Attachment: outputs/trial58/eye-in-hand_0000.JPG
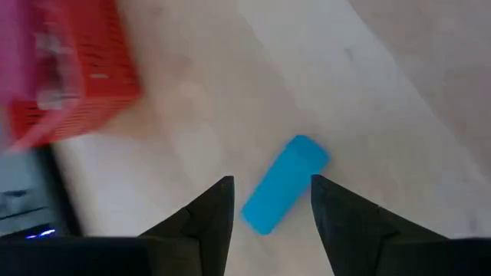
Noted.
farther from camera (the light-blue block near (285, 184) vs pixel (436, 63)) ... light-blue block near (285, 184)
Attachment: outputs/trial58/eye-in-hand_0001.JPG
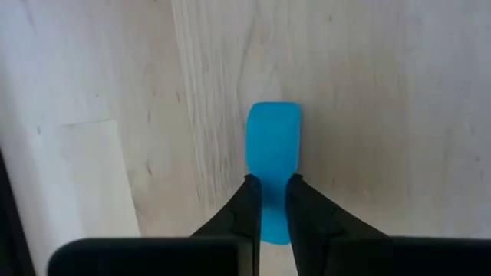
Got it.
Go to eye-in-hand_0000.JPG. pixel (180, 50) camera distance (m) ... 0.168
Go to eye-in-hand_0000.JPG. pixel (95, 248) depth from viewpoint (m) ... 0.036
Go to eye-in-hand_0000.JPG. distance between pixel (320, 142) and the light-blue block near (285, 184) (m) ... 0.028
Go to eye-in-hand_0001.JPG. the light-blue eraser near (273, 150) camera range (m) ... 0.089
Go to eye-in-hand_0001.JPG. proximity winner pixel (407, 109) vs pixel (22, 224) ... pixel (407, 109)
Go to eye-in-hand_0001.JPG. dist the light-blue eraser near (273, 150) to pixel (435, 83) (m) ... 0.055
